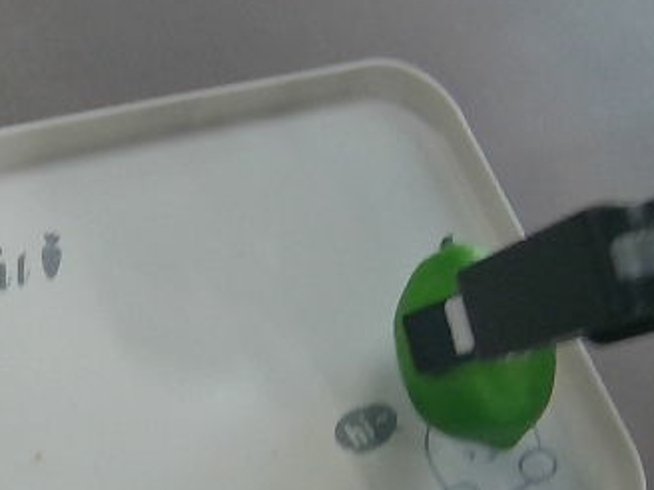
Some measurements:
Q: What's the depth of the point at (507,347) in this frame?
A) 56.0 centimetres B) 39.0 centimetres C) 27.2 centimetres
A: C
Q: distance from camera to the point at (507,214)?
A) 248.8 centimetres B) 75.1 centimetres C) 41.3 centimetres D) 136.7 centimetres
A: C
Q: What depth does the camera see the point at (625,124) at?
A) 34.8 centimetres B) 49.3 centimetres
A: B
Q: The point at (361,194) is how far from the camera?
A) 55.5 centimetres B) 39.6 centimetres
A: B
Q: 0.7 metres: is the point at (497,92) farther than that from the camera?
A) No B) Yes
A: A
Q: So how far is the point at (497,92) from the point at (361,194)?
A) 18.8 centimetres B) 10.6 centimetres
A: B
